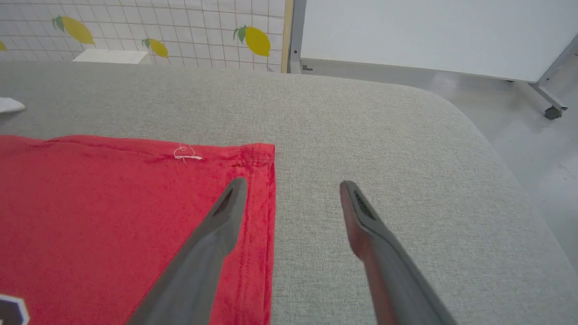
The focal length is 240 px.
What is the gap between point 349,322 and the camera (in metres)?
0.151

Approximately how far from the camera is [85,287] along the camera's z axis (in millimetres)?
145

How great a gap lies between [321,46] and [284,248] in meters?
0.935

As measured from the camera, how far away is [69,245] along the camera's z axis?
0.159 m

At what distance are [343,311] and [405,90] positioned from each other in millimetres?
331

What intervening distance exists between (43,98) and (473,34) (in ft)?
4.091

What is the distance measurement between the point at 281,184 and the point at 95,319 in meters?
0.155

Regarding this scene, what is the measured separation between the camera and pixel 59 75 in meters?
0.298

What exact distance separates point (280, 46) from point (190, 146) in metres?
0.671

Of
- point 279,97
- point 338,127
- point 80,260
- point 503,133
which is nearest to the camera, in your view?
point 80,260

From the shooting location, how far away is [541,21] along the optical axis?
0.843 meters

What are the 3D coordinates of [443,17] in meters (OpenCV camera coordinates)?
(0.562, -0.526, 0.853)

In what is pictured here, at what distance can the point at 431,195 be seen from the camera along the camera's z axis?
226 millimetres

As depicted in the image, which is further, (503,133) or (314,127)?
(503,133)

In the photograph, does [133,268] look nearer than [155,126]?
Yes

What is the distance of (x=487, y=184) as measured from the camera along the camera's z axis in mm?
246

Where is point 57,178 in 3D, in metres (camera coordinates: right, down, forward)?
(-0.195, 0.013, 0.190)

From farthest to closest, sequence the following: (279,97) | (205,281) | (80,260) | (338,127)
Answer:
(279,97)
(338,127)
(80,260)
(205,281)

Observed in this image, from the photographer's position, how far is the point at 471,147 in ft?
0.946

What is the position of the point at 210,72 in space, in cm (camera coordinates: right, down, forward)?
(-11.2, -12.9, 33.7)

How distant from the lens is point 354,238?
8.6cm

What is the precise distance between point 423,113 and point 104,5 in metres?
0.917

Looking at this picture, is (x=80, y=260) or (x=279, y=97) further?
(x=279, y=97)
